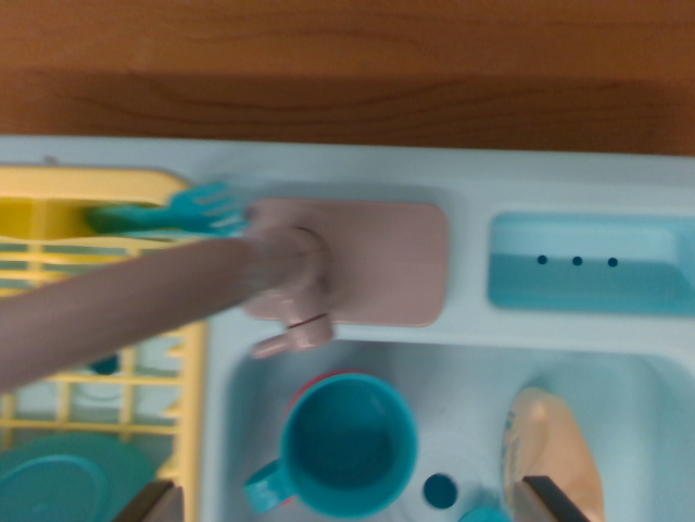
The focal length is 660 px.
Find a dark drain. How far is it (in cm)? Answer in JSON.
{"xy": [440, 489], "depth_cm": 34.2}
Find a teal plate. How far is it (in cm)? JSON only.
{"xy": [60, 484], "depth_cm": 30.3}
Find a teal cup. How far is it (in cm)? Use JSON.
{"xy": [348, 444], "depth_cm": 32.1}
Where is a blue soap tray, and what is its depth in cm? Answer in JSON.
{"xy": [593, 266], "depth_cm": 31.3}
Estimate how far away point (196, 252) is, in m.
0.143
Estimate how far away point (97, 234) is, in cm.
31.5
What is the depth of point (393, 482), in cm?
28.4
